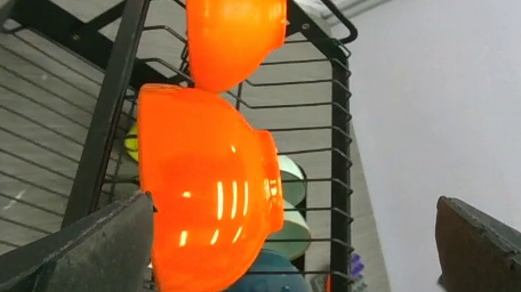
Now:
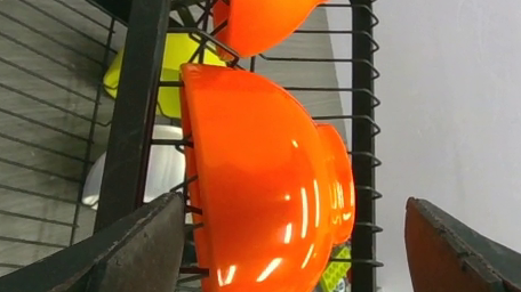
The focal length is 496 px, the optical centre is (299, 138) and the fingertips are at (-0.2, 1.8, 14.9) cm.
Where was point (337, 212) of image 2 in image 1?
[268, 201]
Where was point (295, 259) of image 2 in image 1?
[227, 234]
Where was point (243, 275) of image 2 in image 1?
[188, 241]
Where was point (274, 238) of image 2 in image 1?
[210, 215]
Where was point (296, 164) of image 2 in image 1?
[232, 163]
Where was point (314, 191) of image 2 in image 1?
[246, 183]
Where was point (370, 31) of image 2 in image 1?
[344, 82]
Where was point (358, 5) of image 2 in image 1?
[331, 59]
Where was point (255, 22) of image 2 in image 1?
[214, 62]
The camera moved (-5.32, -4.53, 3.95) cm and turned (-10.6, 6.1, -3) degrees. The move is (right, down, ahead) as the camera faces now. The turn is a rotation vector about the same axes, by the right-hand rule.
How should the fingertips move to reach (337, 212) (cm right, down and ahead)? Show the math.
In image 1: (268, 201)
Lens distortion: small
Without the rotation = (268, 201) rotated by (10.6, -6.1, 3) degrees = (214, 106)
Shift in x = 214 - 337 = -123 px
Pixels from centre = 214 - 299 = -85 px
Depth = (focal length · move right - pixels from centre · move ahead) / shift = (496 · (-5.32) - (-85) · 3.95) / (-123) = (-2638.72 - (-335.75)) / (-123) = -2302.97 / (-123) = 18.7 cm
Right of the camera = (x - centre x) · depth / focal length = (337 - 299) · 18.7 / 496 = 1.4 cm
Down from the camera = (y - centre y) · depth / focal length = (212 - 138) · 18.7 / 496 = 2.8 cm
From the fingertips = (right, down, depth) - fingertips = (1.4, 2.8, 18.7) - (-0.2, 1.8, 14.9) = (1.6, 1.0, 3.8) cm
Between the fingers? no
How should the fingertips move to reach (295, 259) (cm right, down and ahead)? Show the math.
In image 1: (227, 234)
Lens distortion: small
Without the rotation = (227, 234) rotated by (10.6, -6.1, 3) degrees = (171, 137)
Shift in x = 171 - 295 = -124 px
Pixels from centre = 171 - 299 = -128 px
Depth = (focal length · move right - pixels from centre · move ahead) / shift = (496 · (-5.32) - (-128) · 3.95) / (-124) = (-2638.72 - (-505.6)) / (-124) = -2133.12 / (-124) = 17.2 cm
Right of the camera = (x - centre x) · depth / focal length = (295 - 299) · 17.2 / 496 = -0.1 cm
Down from the camera = (y - centre y) · depth / focal length = (259 - 138) · 17.2 / 496 = 4.2 cm
From the fingertips = (right, down, depth) - fingertips = (-0.1, 4.2, 17.2) - (-0.2, 1.8, 14.9) = (0.1, 2.4, 2.3) cm
Between the fingers? no
